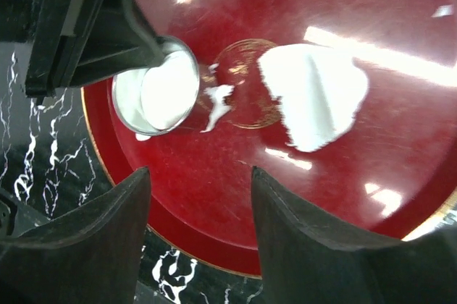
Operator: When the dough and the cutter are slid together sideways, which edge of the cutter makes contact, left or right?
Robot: Right
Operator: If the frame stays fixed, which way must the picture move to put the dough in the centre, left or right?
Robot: Left
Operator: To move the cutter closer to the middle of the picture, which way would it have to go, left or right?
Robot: Right
